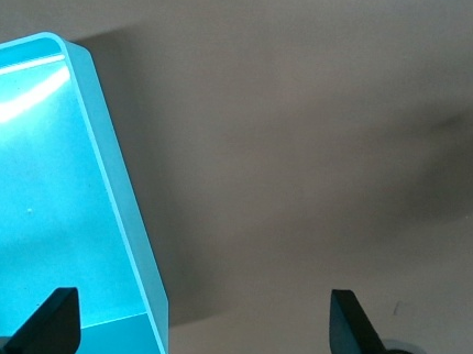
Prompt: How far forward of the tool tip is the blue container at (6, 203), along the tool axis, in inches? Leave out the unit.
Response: 11.0

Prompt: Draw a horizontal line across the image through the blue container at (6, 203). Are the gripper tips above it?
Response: no

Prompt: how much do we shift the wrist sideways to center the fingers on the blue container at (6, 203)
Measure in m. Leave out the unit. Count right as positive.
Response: -0.227

